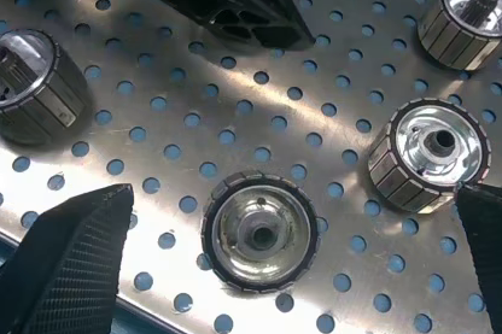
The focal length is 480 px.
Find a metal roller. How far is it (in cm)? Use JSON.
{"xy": [432, 147], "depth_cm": 17.0}
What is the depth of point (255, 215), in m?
0.156
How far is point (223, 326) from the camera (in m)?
0.165
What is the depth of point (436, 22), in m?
0.209
